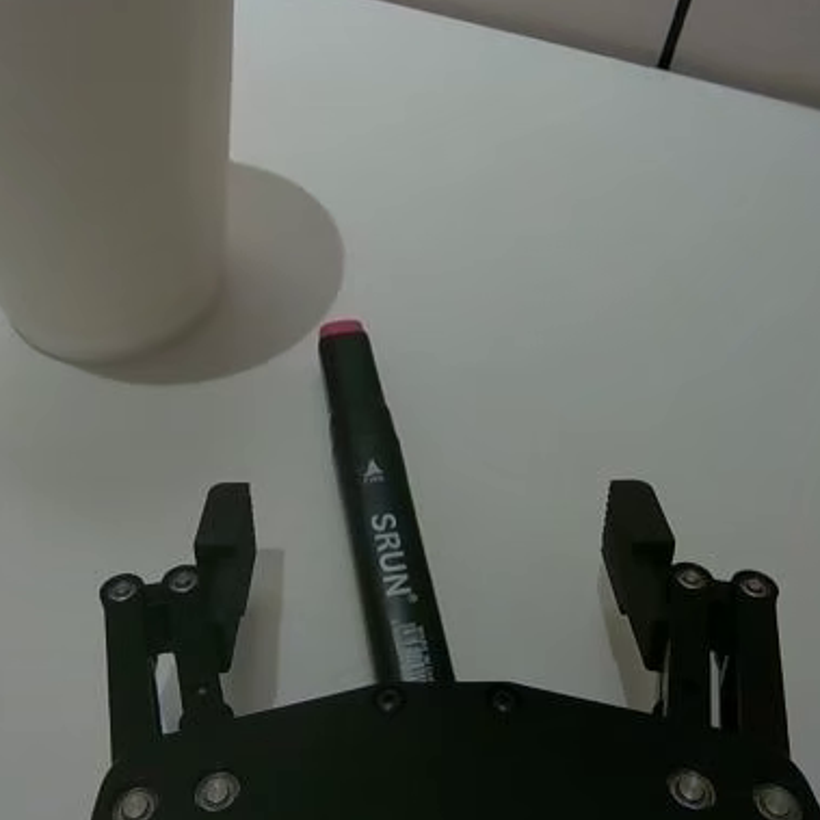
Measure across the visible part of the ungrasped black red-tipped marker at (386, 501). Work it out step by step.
Real size ≈ 1.5 cm
Endpoints: (345, 510), (411, 497)
Size in pixels = √((411 − 345)² + (510 − 497)²) = 67 px
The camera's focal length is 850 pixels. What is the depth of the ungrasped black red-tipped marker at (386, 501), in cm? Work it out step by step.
Distance from the camera = focal length × real size / size in pixels = 850 × 1.5 / 67 = 19.0 cm
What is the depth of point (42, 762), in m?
0.167
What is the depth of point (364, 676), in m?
0.182
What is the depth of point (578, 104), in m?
0.323
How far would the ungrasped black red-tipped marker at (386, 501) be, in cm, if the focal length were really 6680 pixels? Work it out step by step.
Distance from the camera = focal length × real size / size in pixels = 6680 × 1.5 / 67 = 149.6 cm
